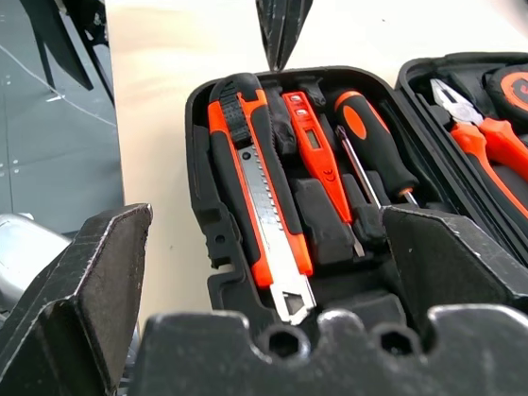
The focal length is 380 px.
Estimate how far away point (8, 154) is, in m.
1.180
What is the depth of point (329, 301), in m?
0.179
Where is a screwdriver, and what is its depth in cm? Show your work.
Position in the image: (369, 135)
Edge pixels: (362, 159), (393, 140)
Size in the image = √((393 - 362)² + (159 - 140)²) = 36 px
True size ≈ 2.1 cm
Distance from the camera = focal length · true size / size in the image = 380 · 2.1 / 36 = 22.2 cm
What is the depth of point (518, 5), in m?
0.394
